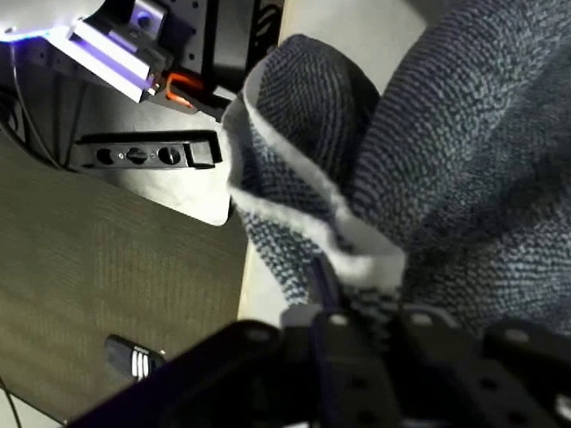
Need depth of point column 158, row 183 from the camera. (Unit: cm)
70.4 cm
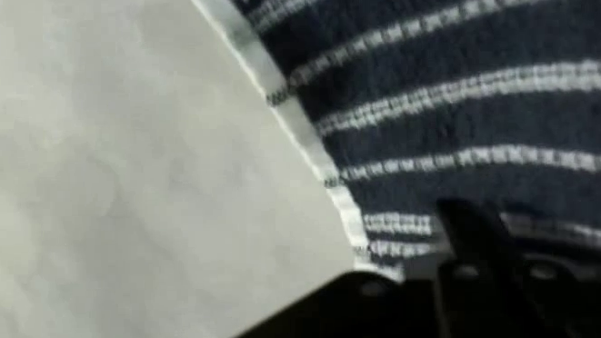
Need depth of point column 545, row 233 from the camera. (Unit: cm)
16.0 cm
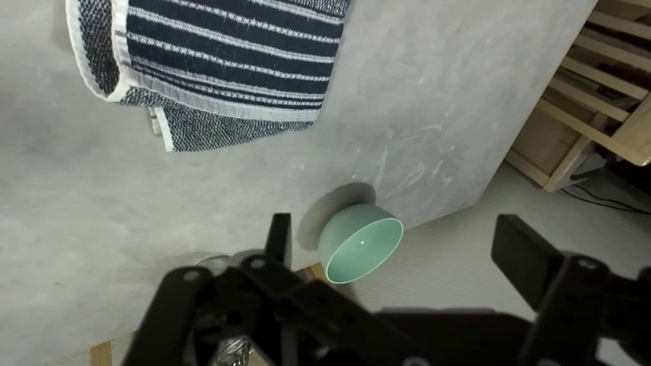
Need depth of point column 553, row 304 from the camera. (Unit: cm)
8.9 cm
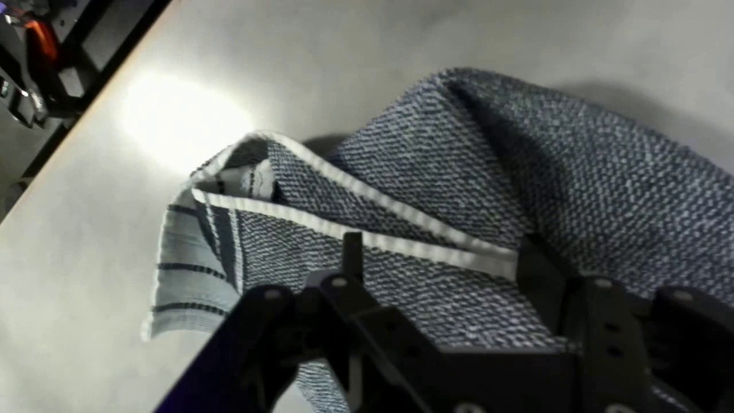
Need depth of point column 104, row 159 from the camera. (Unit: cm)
37.6 cm
